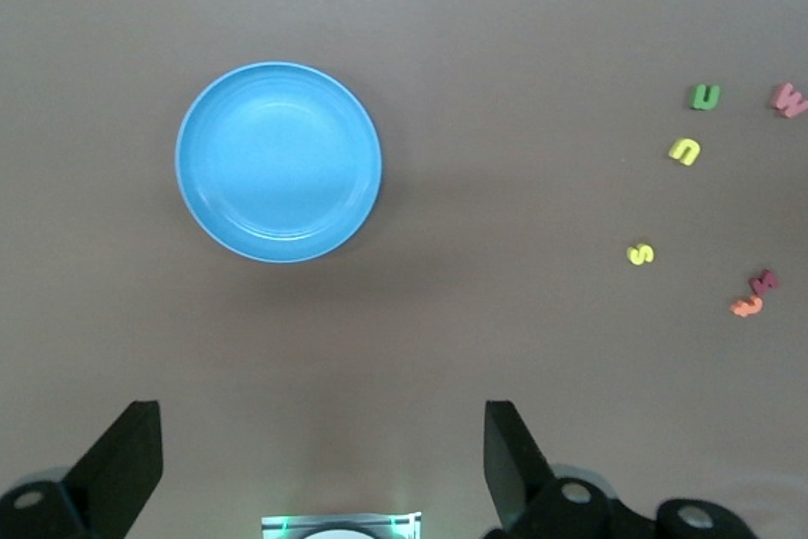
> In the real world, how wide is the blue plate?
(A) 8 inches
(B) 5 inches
(A)
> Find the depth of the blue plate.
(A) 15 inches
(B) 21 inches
(B)
